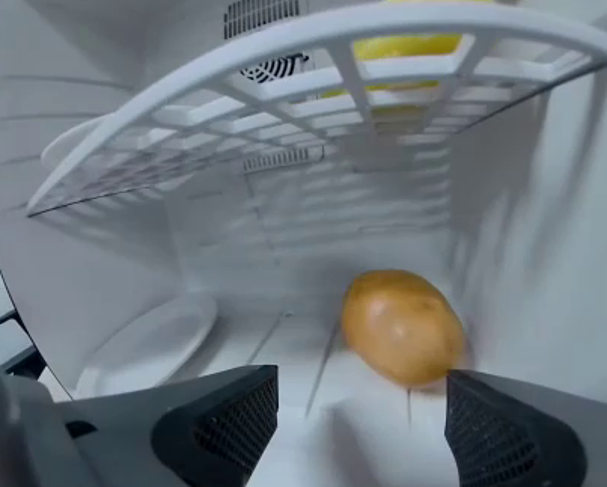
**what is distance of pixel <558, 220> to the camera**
4.7 centimetres

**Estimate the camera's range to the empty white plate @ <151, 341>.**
20.2 centimetres

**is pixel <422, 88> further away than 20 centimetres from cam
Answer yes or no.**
No

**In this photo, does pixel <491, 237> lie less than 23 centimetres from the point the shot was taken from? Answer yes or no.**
Yes

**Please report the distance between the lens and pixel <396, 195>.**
19.4 centimetres

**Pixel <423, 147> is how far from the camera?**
17.7 centimetres

